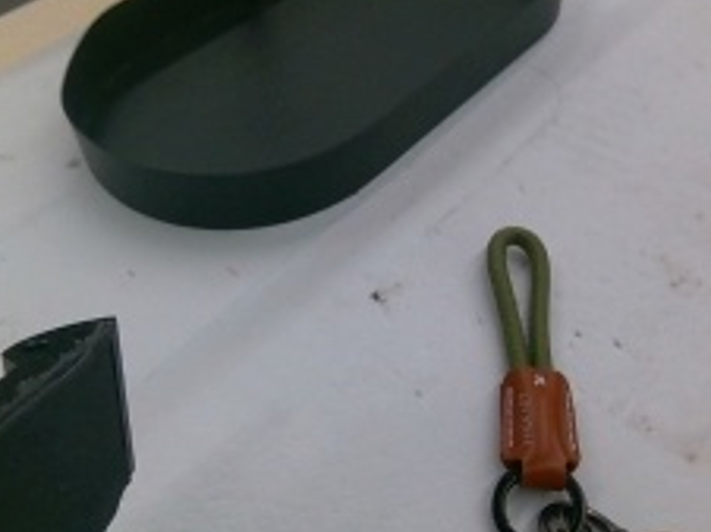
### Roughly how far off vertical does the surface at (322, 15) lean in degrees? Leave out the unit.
89

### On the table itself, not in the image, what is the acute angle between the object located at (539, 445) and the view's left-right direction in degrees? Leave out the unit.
87

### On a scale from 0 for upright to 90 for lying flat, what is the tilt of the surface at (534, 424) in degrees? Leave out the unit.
83

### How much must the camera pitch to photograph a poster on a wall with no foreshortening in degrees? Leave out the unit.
49

